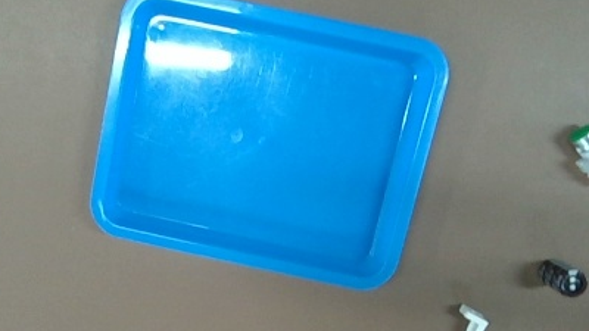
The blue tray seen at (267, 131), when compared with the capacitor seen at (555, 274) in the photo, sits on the left.
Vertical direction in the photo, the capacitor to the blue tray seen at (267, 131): up.
